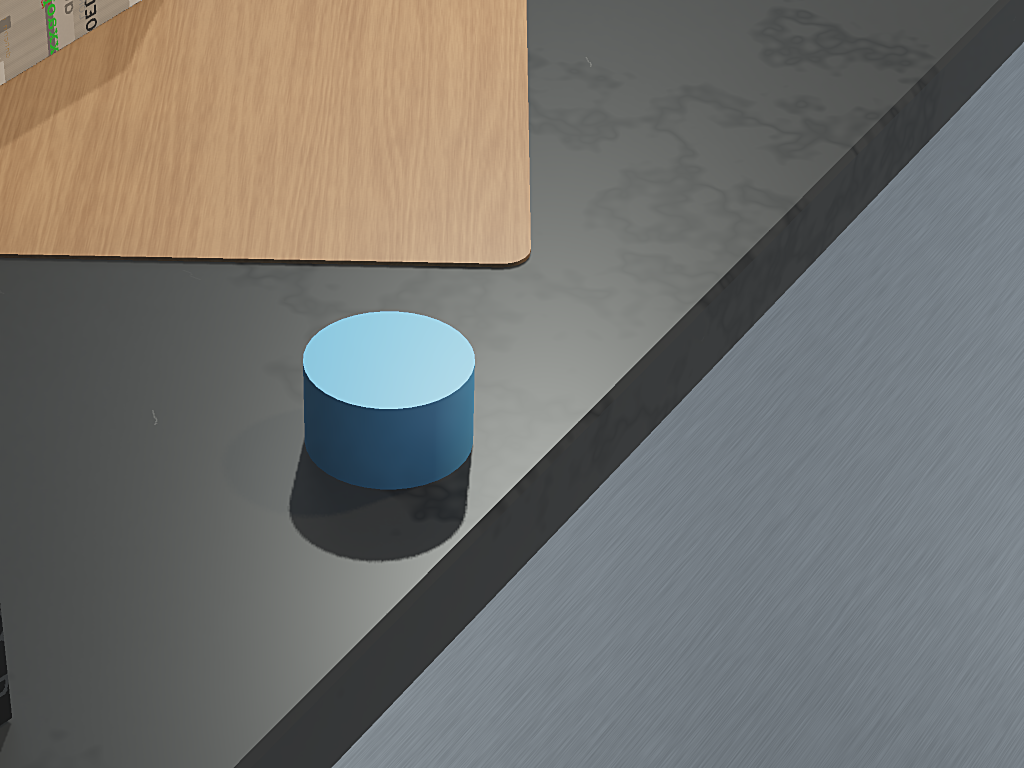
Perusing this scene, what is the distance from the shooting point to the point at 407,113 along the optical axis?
32.98 inches

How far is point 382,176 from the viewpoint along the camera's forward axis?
807mm

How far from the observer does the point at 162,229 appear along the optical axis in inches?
30.71

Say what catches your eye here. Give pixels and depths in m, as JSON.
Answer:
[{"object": "cylinder", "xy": [388, 399], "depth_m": 0.675}]

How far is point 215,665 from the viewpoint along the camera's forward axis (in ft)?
2.067

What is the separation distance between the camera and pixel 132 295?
2.474 ft

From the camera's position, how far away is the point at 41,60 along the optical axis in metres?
0.857

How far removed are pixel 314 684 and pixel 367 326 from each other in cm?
11.2

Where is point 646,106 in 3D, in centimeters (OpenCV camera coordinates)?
(4.1, -8.5, 84.7)

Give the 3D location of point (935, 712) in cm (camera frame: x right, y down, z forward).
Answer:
(26.4, 20.4, 171.8)

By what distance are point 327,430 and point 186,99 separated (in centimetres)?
19.4

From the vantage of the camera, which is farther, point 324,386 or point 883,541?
point 883,541

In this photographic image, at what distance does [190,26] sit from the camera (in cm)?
88.0

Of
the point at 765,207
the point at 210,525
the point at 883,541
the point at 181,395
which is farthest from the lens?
the point at 883,541

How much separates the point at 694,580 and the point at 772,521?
0.086 meters

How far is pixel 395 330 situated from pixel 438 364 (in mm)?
19

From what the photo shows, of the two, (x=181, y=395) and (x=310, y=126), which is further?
(x=310, y=126)

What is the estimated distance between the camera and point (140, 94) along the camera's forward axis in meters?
0.843
